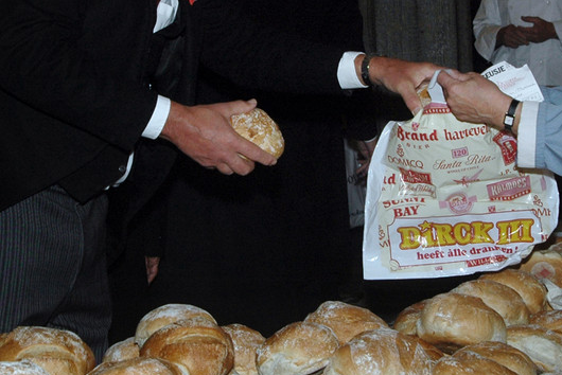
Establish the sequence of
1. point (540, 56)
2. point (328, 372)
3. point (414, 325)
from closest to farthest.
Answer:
point (328, 372) < point (414, 325) < point (540, 56)

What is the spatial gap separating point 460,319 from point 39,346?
3.30ft

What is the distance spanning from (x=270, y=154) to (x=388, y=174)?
20.2 inches

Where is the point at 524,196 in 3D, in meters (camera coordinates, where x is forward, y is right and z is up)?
(2.89, 0.66, -0.02)

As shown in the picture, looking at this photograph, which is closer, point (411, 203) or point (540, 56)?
point (411, 203)

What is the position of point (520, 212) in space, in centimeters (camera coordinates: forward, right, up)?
(289, 65, -7)

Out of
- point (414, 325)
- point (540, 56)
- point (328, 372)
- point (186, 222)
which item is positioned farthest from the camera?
point (540, 56)

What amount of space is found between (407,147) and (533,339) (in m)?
0.66

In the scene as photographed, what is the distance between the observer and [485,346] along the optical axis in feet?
8.04

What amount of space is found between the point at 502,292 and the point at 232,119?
2.68 feet

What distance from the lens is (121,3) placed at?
2.55m

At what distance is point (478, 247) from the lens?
9.45 ft

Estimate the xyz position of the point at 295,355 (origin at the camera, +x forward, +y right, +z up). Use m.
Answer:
(2.25, 0.03, -0.35)

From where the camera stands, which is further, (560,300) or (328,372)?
(560,300)

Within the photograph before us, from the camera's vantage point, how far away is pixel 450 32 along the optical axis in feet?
14.8

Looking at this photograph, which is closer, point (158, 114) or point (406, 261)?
point (158, 114)

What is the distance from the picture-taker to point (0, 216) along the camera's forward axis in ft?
8.15

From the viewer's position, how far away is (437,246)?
290 centimetres

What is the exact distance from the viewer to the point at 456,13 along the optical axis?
4530mm

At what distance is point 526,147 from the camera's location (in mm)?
2449

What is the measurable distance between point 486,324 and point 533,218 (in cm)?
47

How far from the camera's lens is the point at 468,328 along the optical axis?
252cm

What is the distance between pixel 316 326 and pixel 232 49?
3.92 ft
